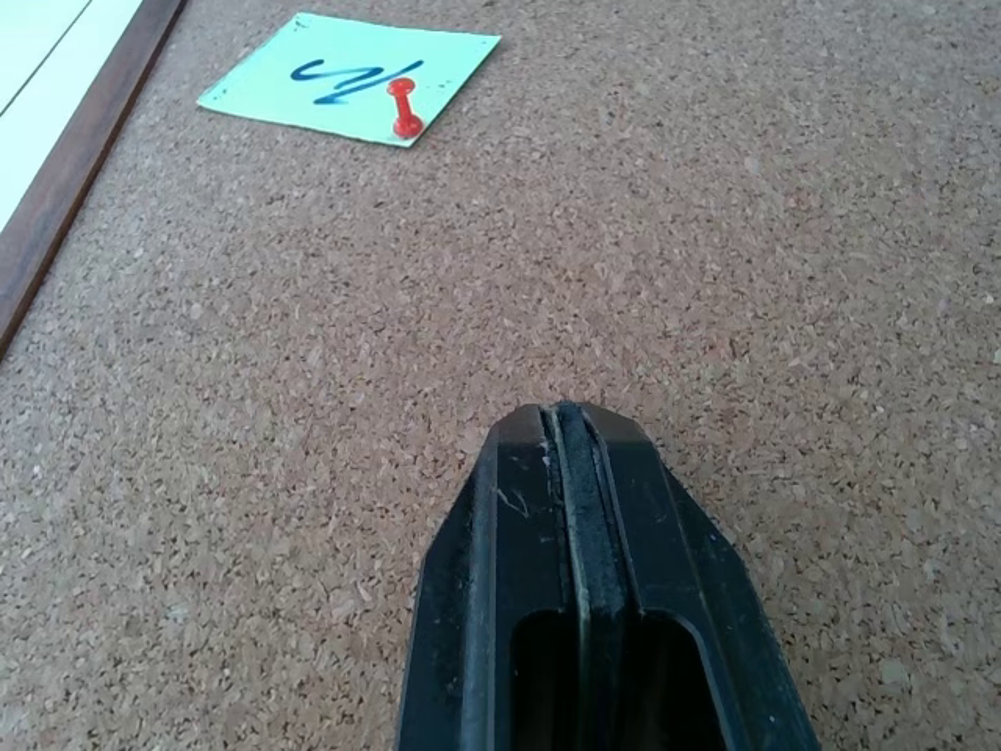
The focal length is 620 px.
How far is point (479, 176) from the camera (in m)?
0.150
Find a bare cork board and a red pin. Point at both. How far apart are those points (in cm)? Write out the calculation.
Bare cork board: pixel (751, 233), depth ≈ 12.8 cm
Red pin: pixel (405, 108), depth ≈ 15.8 cm
Difference across the image ≈ 8.6 cm
Depth difference = 15.8 - 12.8 = 3.0 cm
Distance = √(difference across the image² + depth difference²) = √(8.6² + 3.0²) = 9.1 cm
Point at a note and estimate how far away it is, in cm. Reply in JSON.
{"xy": [346, 77], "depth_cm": 18.2}
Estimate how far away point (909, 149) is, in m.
0.133
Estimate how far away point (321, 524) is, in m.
0.108
